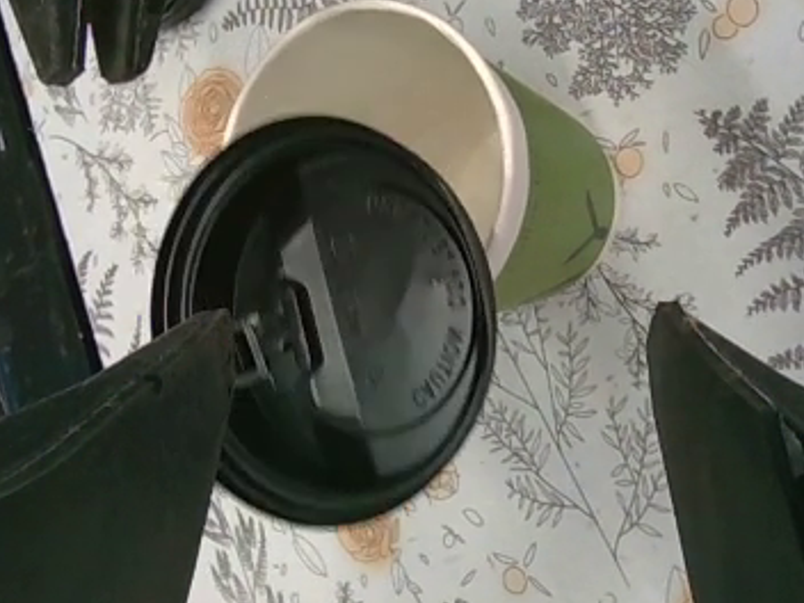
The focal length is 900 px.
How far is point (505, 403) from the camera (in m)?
0.318
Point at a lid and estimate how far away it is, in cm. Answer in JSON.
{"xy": [314, 229], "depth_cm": 21.7}
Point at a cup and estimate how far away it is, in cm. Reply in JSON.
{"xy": [384, 67], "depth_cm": 24.1}
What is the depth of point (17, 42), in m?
0.476
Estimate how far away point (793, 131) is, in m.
0.273
